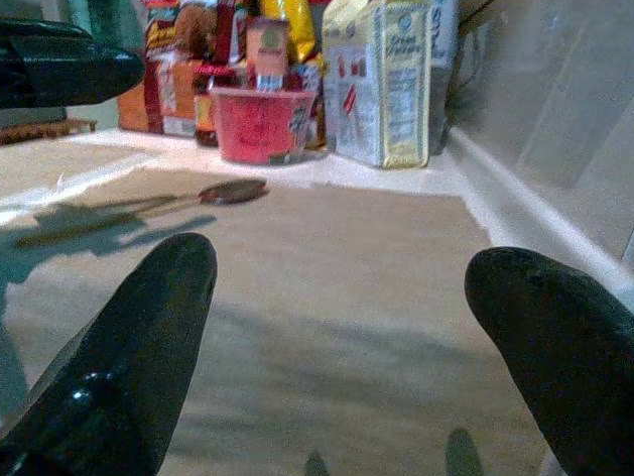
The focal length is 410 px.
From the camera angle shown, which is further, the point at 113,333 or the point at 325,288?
the point at 325,288

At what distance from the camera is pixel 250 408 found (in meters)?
0.217

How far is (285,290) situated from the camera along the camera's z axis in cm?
20.8

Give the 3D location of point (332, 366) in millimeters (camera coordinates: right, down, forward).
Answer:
(7, 61, 193)

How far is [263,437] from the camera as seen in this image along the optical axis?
0.226 metres

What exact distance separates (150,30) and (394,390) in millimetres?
613

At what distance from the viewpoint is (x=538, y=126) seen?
283 millimetres

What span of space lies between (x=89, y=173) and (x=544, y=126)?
401 millimetres

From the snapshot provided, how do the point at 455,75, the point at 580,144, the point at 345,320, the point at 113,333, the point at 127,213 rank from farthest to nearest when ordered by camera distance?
1. the point at 455,75
2. the point at 127,213
3. the point at 580,144
4. the point at 345,320
5. the point at 113,333

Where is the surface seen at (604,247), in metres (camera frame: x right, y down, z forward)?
(0.129, 0.004, 0.183)

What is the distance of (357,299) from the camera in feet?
0.669

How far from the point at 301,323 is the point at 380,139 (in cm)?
33.9

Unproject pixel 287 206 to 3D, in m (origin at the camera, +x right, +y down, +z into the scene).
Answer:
(-0.024, -0.026, 0.335)

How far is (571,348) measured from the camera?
68mm

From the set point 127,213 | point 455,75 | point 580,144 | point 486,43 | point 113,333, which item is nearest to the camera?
point 113,333

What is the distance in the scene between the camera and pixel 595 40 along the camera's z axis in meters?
0.213

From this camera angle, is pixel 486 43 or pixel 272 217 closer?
pixel 272 217

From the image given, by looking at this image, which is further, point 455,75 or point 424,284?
point 455,75

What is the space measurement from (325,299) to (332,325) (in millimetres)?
19

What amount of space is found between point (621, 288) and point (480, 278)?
106 millimetres

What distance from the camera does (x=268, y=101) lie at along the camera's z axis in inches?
17.23

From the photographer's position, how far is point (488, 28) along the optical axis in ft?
1.496

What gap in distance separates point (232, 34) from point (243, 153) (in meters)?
0.212
